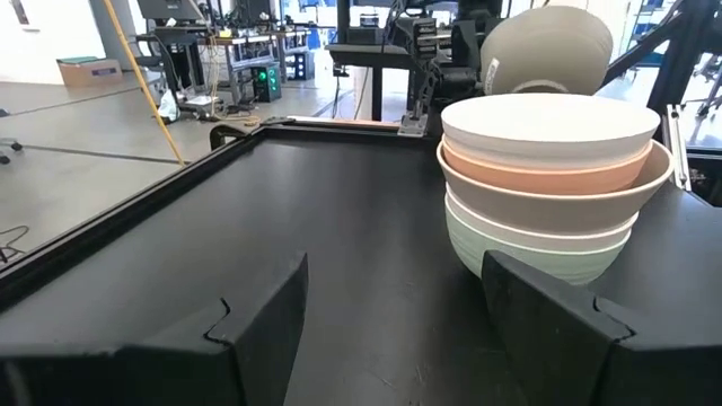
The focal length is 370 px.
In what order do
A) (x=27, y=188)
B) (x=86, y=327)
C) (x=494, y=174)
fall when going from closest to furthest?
1. (x=494, y=174)
2. (x=86, y=327)
3. (x=27, y=188)

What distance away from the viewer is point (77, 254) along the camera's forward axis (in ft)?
1.27

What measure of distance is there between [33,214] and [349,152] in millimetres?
2386

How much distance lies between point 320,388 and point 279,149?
0.51 m

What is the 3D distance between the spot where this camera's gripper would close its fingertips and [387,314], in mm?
215

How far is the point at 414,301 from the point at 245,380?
0.28 metres

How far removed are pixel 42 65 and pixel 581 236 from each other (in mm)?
7053

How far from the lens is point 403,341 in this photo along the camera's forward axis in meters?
0.29

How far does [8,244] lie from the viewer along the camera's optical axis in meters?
1.85

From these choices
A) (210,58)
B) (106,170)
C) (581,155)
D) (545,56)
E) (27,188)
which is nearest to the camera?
(581,155)

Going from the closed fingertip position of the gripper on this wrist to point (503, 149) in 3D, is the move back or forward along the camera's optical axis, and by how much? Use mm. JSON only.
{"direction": "forward", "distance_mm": 129}

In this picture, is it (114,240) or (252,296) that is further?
(114,240)

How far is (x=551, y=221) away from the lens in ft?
0.78

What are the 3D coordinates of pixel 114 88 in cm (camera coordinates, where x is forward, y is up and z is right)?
(526.5, 172.2, -363.0)

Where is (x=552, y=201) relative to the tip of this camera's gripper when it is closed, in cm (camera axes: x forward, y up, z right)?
(12.0, 2.3, 10.9)

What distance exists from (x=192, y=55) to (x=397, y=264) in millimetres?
4401

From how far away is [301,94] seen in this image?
4989mm

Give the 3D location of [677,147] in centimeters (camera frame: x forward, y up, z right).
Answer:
(56.7, 9.4, 49.2)

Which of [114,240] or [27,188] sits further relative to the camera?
[27,188]

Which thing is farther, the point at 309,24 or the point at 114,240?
the point at 309,24

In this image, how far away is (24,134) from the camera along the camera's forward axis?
3.46 metres

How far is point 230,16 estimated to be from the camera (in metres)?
4.34

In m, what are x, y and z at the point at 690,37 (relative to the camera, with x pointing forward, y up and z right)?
(0.544, 0.254, 0.491)

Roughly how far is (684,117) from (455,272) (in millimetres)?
533

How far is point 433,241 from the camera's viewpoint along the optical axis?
1.350ft

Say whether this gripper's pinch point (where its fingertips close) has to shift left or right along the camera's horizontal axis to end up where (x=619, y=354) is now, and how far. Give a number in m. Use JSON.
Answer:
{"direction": "right", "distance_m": 0.030}

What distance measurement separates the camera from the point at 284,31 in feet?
16.75
